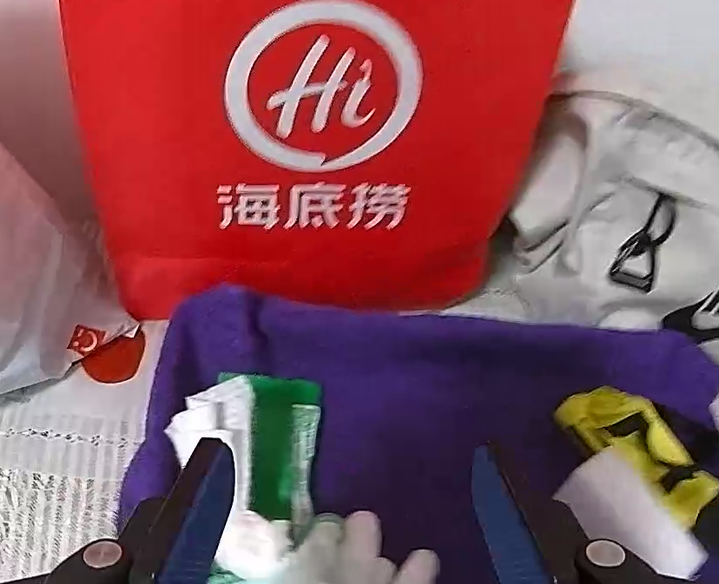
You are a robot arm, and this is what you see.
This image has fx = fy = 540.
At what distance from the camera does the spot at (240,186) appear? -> 0.252 m
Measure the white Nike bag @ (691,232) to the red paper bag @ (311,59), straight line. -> 0.252 m
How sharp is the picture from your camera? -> Somewhat blurry and soft
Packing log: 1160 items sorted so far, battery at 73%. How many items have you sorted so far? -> 1160 items
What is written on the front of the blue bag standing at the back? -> The bag at the back is red, not blue, and it reads "Hi 海底捞".
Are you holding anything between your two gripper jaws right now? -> No, the jaws are open and nothing is gripped between them.
